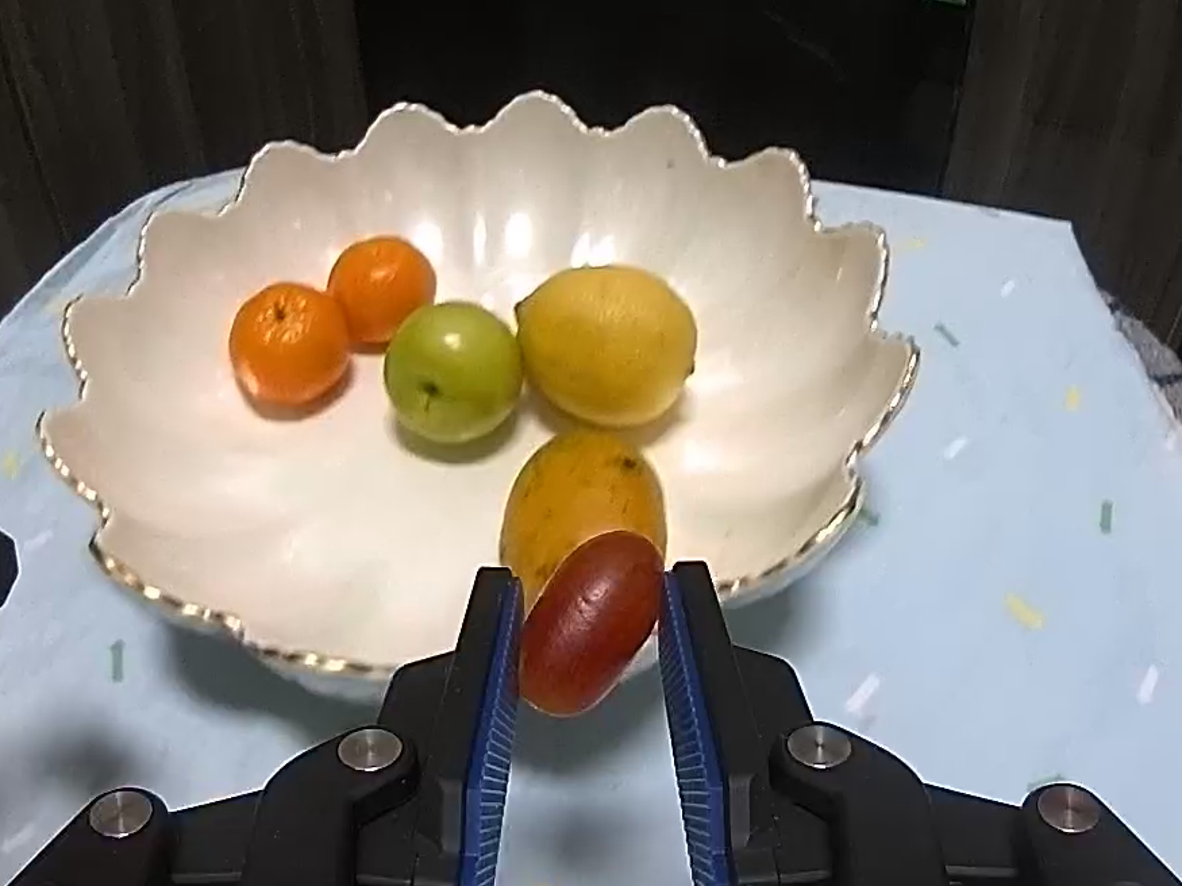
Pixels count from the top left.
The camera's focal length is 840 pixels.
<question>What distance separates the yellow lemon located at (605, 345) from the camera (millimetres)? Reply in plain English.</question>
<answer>In camera coordinates, the yellow lemon located at (605, 345) has a depth of 266 mm.</answer>
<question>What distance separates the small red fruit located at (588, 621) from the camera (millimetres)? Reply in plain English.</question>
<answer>In camera coordinates, the small red fruit located at (588, 621) has a depth of 110 mm.</answer>
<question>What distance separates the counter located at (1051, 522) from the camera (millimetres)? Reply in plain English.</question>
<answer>In camera coordinates, the counter located at (1051, 522) has a depth of 258 mm.</answer>
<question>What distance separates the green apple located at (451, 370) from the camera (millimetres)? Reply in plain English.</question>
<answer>In camera coordinates, the green apple located at (451, 370) has a depth of 267 mm.</answer>
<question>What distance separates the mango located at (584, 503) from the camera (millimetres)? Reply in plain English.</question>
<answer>In camera coordinates, the mango located at (584, 503) has a depth of 218 mm.</answer>
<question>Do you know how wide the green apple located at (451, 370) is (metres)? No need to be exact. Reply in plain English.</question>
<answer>The green apple located at (451, 370) measures 0.05 m across.</answer>
